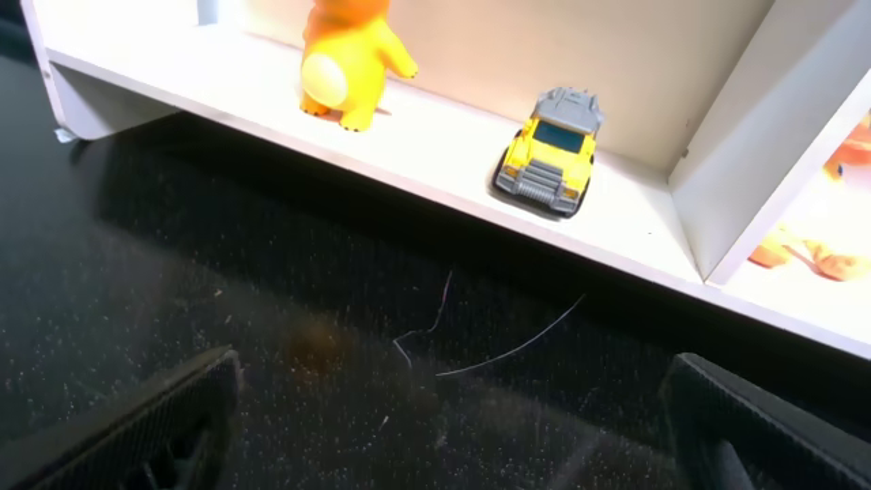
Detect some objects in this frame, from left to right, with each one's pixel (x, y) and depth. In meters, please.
1. orange toy figure: [350, 46], 0.315 m
2. yellow toy truck: [549, 162], 0.290 m
3. orange toy figure: [777, 248], 0.322 m

